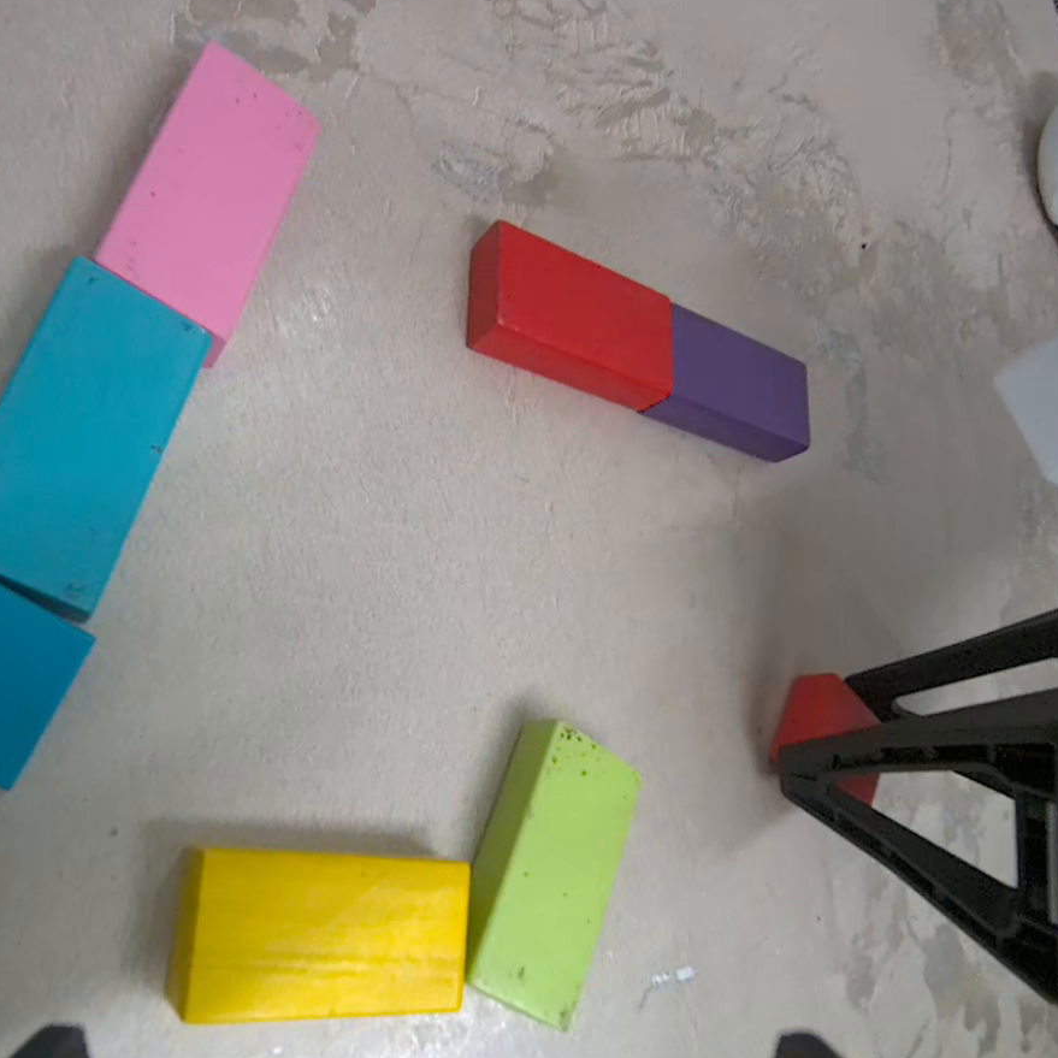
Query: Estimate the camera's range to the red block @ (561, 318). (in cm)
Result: 21 cm
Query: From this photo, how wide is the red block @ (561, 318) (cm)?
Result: 3 cm
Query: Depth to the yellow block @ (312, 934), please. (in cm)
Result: 16 cm
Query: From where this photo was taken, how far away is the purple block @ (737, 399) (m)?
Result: 0.24 m
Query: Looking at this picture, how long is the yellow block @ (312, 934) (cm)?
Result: 6 cm
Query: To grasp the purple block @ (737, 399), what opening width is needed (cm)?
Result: 3 cm
